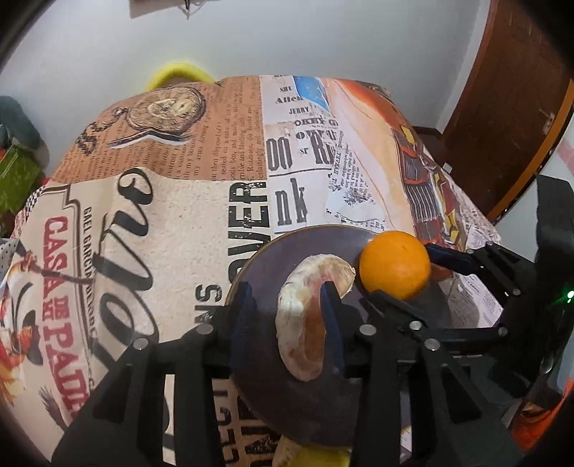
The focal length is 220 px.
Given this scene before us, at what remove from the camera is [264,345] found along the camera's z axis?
0.137m

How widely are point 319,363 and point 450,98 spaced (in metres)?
2.228

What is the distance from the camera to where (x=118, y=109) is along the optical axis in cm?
23.0

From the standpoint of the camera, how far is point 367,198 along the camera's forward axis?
0.781ft

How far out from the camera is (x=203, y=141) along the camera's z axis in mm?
253

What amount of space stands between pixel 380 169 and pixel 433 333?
21.6cm

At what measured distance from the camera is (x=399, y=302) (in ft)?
0.423

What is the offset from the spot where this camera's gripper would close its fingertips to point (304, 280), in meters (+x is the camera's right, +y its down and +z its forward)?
(0.012, 0.000, 0.028)

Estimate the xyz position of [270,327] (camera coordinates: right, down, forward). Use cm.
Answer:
(-1.2, 6.8, 14.6)

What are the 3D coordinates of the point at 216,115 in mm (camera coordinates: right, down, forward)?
(-105, -171, 280)

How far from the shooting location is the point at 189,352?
0.062 m

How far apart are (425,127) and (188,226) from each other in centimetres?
213.8

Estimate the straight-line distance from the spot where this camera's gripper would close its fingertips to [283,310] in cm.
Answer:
2.2

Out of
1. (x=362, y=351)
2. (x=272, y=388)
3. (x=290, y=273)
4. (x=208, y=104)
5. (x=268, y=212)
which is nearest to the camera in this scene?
(x=362, y=351)

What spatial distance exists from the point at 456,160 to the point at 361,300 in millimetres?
2077

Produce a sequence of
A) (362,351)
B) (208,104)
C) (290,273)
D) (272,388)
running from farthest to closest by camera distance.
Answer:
(208,104), (290,273), (272,388), (362,351)

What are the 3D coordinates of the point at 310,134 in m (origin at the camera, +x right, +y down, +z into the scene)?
(0.030, -0.131, 0.277)

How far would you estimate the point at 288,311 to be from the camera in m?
0.141

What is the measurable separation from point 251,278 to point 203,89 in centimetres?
33.1

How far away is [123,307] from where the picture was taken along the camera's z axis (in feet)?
0.446

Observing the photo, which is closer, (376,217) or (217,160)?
(376,217)

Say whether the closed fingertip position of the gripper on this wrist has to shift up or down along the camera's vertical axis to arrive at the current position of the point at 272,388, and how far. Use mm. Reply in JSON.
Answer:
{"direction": "down", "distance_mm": 67}

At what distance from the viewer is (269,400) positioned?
0.109 metres

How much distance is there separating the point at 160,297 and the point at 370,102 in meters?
0.412

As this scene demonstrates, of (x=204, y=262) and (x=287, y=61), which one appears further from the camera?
(x=287, y=61)

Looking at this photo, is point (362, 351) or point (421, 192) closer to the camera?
point (362, 351)

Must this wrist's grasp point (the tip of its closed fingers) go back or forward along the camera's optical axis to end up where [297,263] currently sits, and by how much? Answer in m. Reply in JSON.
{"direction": "forward", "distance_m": 0.049}
